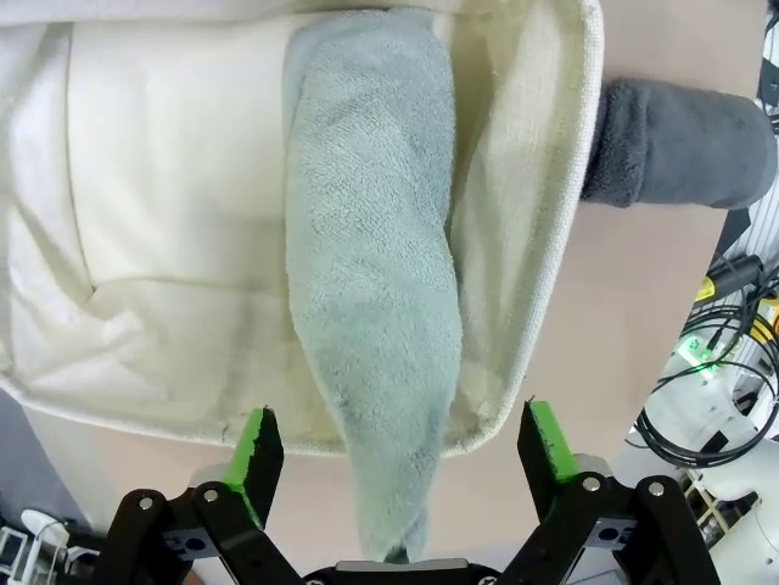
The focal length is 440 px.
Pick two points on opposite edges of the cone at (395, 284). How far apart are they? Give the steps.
Actual span ≈ 6.8 cm
Edges: (288, 288), (456, 283)
Span in pixels = √((456 − 288)² + (288 − 283)²) = 168 px
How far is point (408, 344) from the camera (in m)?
0.153
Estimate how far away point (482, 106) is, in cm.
23.6
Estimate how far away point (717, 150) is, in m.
0.207
